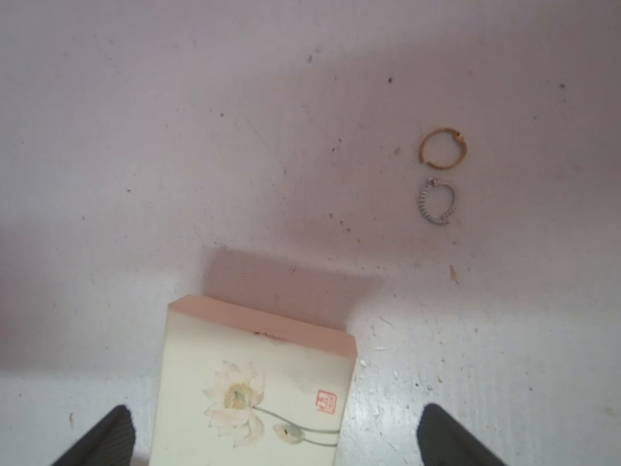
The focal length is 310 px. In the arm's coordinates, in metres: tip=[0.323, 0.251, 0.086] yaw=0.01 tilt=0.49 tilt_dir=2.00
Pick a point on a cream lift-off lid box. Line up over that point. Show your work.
Cream lift-off lid box: pixel (254, 401)
Where the gripper would land: (298, 368)
Offset right in the picture ≈ -0.020 m
Offset up in the picture ≈ -0.017 m
Picture right, in the arm's axes = (cos(yaw), sin(yaw)) = (cos(0.01), sin(0.01)) = (1.000, 0.010)
Picture up, in the arm's axes = (-sin(yaw), cos(yaw)) = (-0.010, 1.000)
Move = offset right × picture right + offset up × picture up = -0.020 × (1.000, 0.010) + (-0.017) × (-0.010, 1.000) = (-0.020, -0.017) m
Target = tip + move = (0.323, 0.251) + (-0.020, -0.017) = (0.303, 0.234) m
Distance to move = √((-0.020)² + (-0.017)²) = 0.026 m
Lined up before moving (within 0.02 m)? 0.026 ≥ 0.02, so no
